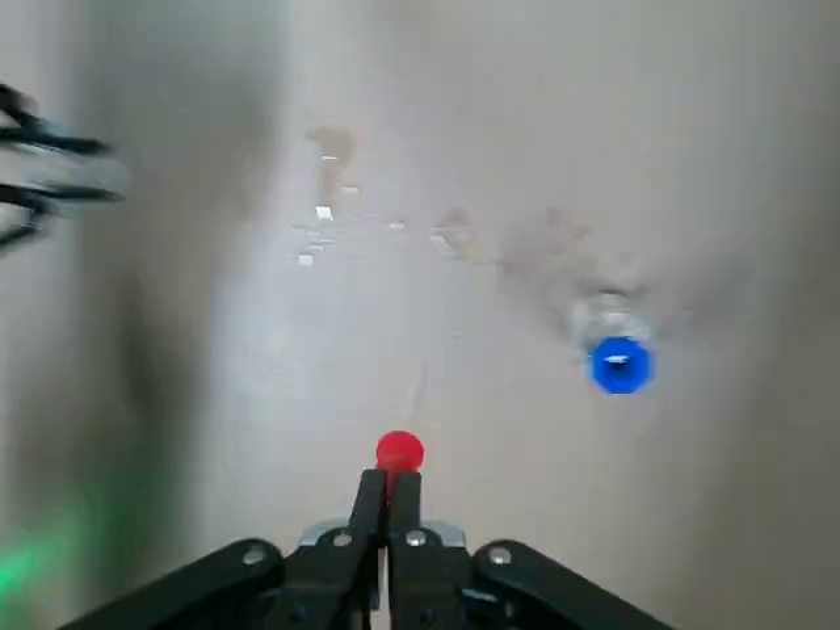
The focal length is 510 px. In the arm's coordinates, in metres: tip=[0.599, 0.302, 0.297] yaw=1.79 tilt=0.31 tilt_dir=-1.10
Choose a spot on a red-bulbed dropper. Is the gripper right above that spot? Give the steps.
Red-bulbed dropper: at (400, 450)
Where the gripper would land: (516, 318)
Gap right in the picture ≈ -0.004 m
Gap up in the picture ≈ 0.007 m, ignoring height (the point only appears below the landing spot because of the viewpoint)
Picture right, in the arm's axes = (cos(yaw), sin(yaw)) = (cos(1.79), sin(1.79)) = (-0.217, 0.976)
Picture up, in the arm's axes = (-sin(yaw), cos(yaw)) = (-0.976, -0.217)
Move = gap right × picture right + gap up × picture up = -0.004 × (-0.217, 0.976) + 0.007 × (-0.976, -0.217) = (-0.006, -0.005) m
Goal = tip + move = (0.599, 0.302) + (-0.006, -0.005) = (0.593, 0.297) m
Distance to move = √((-0.006)² + (-0.005)²) = 0.008 m
Lined up (within 0.02 m)? 0.008 < 0.02, so yes
